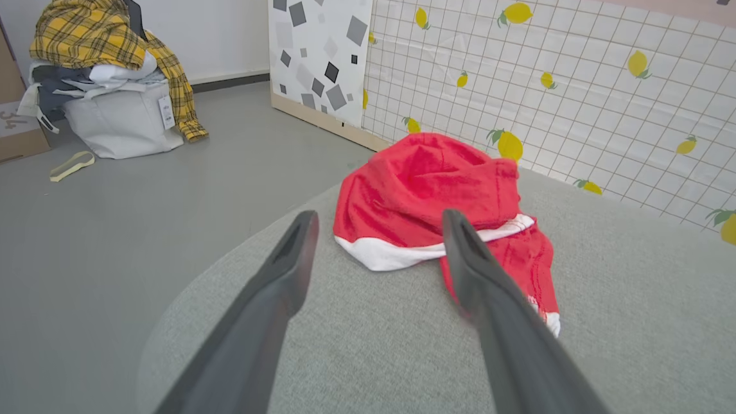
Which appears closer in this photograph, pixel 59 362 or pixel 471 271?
pixel 471 271

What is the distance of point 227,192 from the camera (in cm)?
103.8

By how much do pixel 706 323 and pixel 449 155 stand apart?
27.3 centimetres

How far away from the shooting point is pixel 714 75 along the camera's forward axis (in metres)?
0.636

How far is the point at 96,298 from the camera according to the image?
704 millimetres

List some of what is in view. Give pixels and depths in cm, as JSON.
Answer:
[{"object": "yellow plaid shirt", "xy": [98, 36], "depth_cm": 89.6}, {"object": "garment", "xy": [425, 189], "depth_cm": 31.3}]

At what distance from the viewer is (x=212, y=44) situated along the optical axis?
164.8 cm

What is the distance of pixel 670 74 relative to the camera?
680mm

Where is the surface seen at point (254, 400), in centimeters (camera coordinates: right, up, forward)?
(-2.3, -3.9, 6.3)

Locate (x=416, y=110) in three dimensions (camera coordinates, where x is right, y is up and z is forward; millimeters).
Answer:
(174, 346, 1106)

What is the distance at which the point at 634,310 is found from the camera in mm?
269

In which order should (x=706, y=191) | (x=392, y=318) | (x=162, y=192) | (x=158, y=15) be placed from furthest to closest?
(x=158, y=15) > (x=162, y=192) > (x=706, y=191) > (x=392, y=318)

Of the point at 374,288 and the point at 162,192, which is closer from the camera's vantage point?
the point at 374,288

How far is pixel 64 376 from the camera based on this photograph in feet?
1.818

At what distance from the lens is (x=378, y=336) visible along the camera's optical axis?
243 mm

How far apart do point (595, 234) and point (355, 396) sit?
12.73 inches

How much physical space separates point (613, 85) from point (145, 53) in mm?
1363

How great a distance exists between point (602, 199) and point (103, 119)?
1.413 metres
